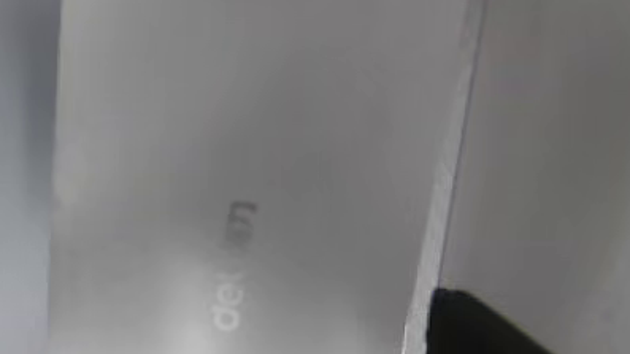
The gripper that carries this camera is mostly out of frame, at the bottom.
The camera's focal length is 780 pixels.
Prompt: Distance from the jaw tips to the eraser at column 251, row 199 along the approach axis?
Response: 0.9 inches

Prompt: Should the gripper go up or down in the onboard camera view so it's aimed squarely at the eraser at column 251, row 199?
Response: Up

